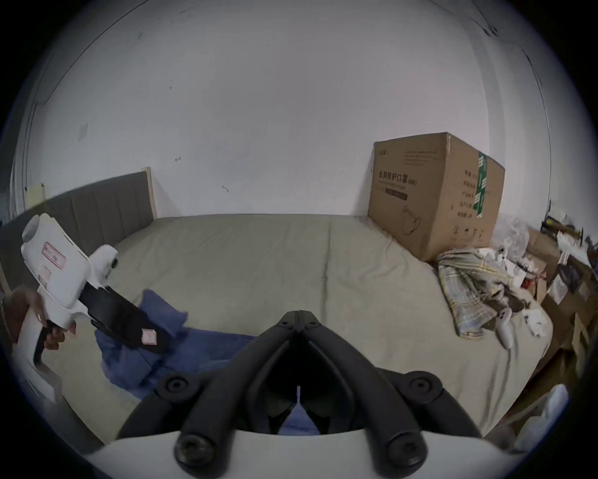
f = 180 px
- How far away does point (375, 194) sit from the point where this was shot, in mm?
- 1009 millimeters
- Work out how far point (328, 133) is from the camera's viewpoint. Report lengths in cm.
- 91.1 centimeters
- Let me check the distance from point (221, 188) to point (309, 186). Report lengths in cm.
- 54.1 centimeters
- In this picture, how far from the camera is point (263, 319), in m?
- 0.341 meters
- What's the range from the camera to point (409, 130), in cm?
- 88.1 centimeters
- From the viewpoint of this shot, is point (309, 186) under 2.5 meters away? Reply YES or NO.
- YES
